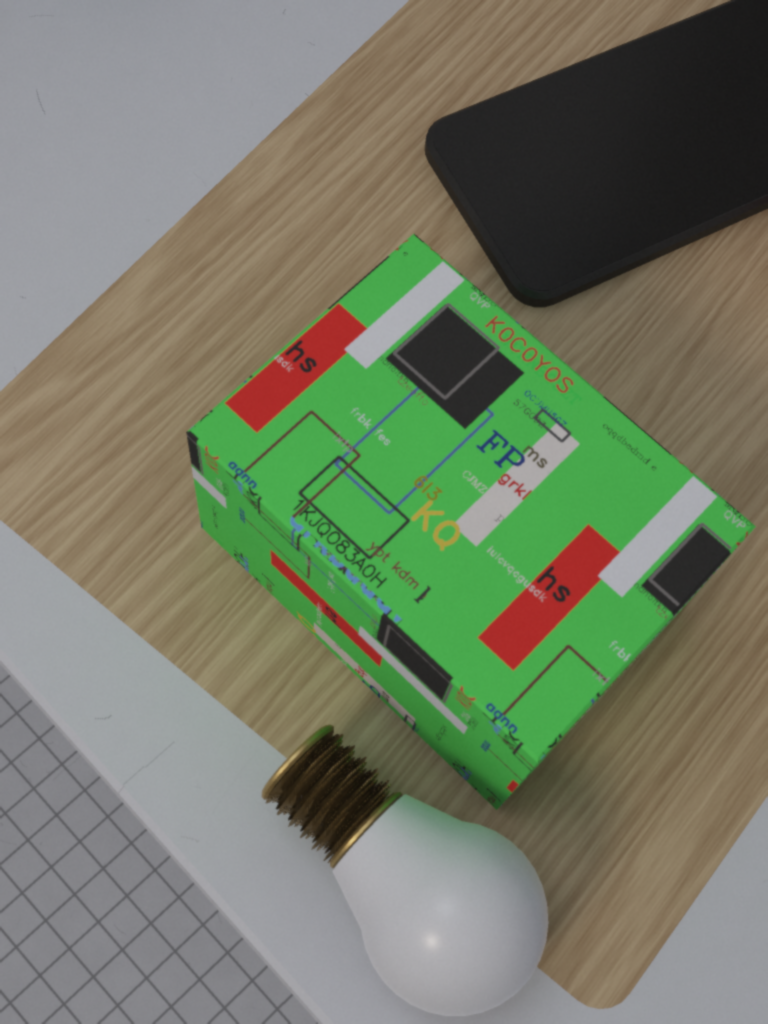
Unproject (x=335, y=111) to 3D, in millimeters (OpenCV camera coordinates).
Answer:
(-16, -129, 451)

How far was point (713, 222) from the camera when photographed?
436 mm

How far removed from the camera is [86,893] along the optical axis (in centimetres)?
101.2

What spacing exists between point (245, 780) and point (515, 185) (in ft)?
0.654

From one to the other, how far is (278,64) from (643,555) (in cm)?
22.2

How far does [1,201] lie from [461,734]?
221mm

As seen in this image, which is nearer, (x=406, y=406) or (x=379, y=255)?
(x=406, y=406)

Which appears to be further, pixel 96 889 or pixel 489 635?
pixel 96 889

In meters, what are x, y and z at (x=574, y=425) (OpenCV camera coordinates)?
(0.046, -0.021, 0.342)

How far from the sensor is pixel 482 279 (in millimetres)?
432

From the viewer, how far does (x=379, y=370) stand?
0.344 metres

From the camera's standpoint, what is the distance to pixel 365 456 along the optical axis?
13.19 inches

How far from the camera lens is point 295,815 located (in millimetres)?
341

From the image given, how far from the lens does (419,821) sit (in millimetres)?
336

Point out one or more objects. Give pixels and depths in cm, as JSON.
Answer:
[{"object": "box", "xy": [456, 514], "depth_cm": 33.1}]

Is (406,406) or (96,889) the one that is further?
(96,889)

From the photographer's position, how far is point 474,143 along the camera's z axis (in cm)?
44.0

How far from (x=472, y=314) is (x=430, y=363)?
0.70 inches
